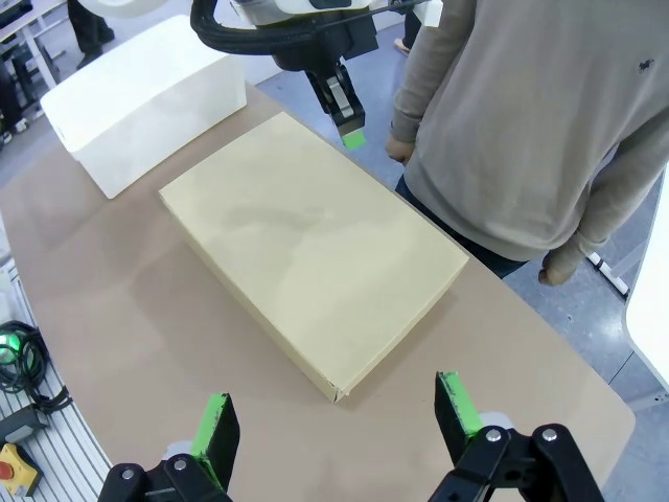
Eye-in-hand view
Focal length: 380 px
- Who is nearer to the camera, the surface at x=162, y=324 or the box at x=308, y=252?
= box at x=308, y=252
- How far off is the surface at x=364, y=58 from whoever took this picture, in mm? Digits only.
= 2439
- The surface at x=168, y=238 is less than 1000 millimetres from camera, true? True or false?
= true
- Looking at this photo, is the surface at x=458, y=359 farther from the camera than the surface at x=571, y=302? True or false?
= false
- How far is the surface at x=345, y=386 from where the picture was taken, in mm? Digits only.
= 354
